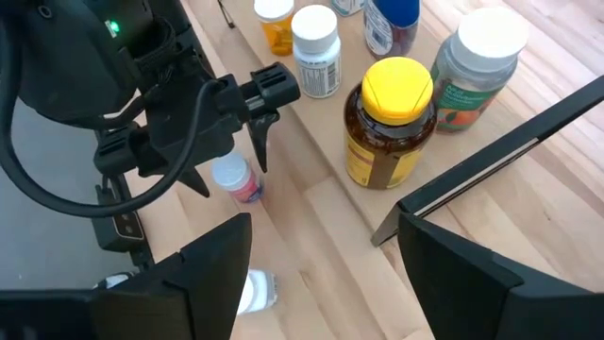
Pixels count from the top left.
Prompt: To get to the yellow cap at (x=397, y=79), what vertical direction in the photo does the blue-capped bottle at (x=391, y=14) need to move in? Return JSON.
Response: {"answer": "down"}

Prompt: Moving forward 400 millimeters, would the gripper's fingertips go farther than the blue-capped bottle? Return JSON.
Response: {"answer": true}

Prompt: Which way, right or left, must a person slide the yellow cap at (x=397, y=79) in this image to put it in line with the gripper? Return JSON.
Response: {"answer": "left"}

Prompt: So in this frame, is the blue-capped bottle off to the left or the right of the gripper? Return JSON.
Response: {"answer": "right"}

Prompt: The blue-capped bottle is the target. Does the yellow cap at (x=397, y=79) need to go farther from the camera or closer to it to reach it? Answer with one word. Return JSON.
Response: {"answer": "farther"}

